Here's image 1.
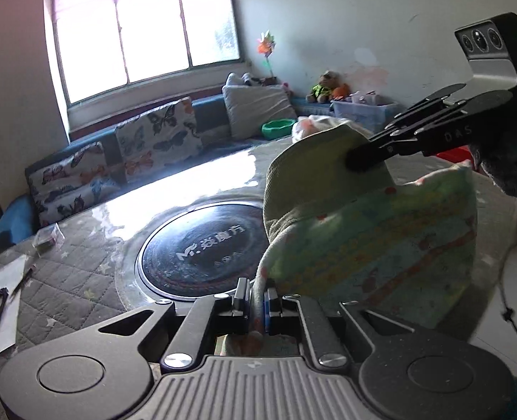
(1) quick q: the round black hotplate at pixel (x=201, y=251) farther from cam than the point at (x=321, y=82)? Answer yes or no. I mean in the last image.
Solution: no
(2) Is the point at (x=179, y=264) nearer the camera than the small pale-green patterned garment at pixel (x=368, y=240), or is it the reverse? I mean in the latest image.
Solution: small pale-green patterned garment at pixel (x=368, y=240)
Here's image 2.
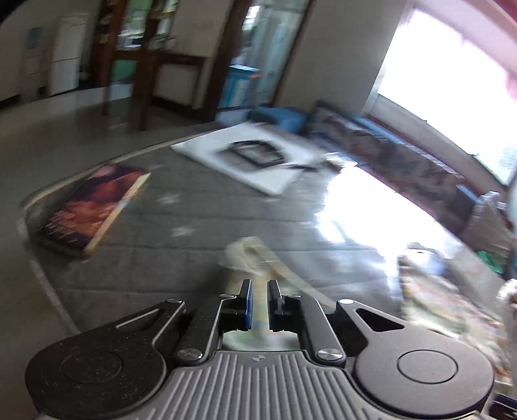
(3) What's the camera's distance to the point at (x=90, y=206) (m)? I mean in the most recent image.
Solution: 0.223
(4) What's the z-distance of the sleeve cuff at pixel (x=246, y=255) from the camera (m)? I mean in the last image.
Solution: 0.255
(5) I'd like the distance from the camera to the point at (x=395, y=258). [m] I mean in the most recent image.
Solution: 0.350
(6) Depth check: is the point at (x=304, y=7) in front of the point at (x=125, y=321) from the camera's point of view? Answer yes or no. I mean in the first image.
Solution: no
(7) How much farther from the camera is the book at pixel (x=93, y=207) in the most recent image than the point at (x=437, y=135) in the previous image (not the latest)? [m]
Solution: 0.091
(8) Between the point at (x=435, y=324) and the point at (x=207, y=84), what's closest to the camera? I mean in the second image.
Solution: point at (x=435, y=324)
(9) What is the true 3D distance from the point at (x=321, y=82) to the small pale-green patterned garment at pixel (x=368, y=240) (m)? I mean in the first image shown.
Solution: 2.172
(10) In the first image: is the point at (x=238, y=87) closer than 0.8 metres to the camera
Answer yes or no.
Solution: no
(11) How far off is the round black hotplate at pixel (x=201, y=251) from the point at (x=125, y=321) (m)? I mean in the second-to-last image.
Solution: 0.305
